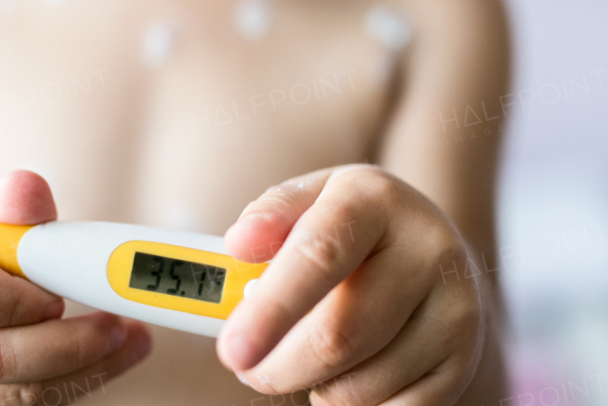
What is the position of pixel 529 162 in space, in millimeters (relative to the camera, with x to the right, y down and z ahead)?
(347, -63, 1602)

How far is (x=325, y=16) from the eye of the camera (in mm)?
432

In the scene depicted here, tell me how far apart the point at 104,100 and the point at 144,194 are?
42mm

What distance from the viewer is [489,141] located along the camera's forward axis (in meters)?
0.44

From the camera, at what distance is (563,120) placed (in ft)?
5.24

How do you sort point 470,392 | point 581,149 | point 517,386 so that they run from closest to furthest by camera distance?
1. point 470,392
2. point 517,386
3. point 581,149

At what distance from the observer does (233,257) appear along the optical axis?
0.93 ft

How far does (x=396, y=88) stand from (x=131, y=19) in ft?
0.38

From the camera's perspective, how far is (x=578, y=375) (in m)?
1.22

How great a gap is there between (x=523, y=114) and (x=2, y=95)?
1.30 m

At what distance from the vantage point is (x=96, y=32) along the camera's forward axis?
1.34 feet

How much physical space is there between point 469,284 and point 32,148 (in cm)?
18

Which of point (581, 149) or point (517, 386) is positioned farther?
point (581, 149)

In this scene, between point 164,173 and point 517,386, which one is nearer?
point 164,173

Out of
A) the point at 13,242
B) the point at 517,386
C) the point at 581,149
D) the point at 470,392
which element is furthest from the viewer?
the point at 581,149

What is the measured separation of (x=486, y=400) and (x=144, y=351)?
139mm

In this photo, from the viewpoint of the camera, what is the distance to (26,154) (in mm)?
391

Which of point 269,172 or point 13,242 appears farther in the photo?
point 269,172

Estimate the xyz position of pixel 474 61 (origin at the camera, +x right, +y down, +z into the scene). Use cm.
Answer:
(7, -6, 44)

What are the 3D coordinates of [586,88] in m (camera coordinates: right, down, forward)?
(0.43, -0.18, 1.59)

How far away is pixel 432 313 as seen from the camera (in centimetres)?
31

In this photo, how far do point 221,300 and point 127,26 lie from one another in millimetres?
173

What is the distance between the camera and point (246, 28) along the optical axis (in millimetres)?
424
